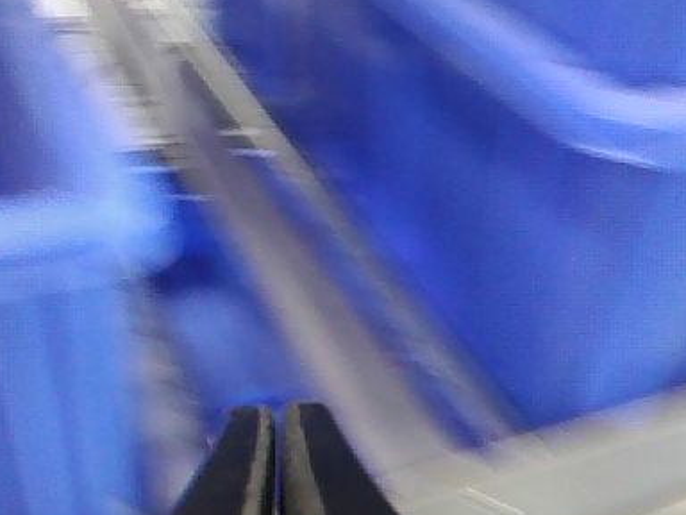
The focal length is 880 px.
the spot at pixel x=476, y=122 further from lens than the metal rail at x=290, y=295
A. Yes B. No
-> B. No
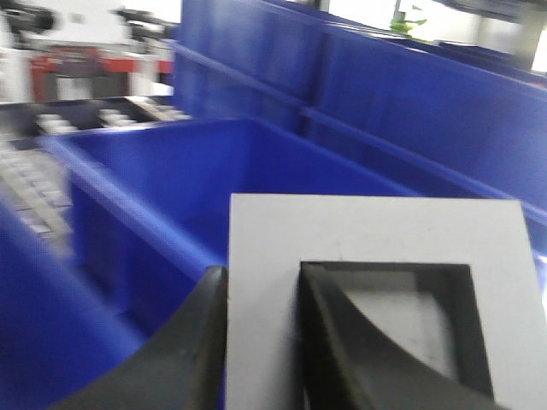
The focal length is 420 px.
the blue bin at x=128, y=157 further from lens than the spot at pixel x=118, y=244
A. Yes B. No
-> A. Yes
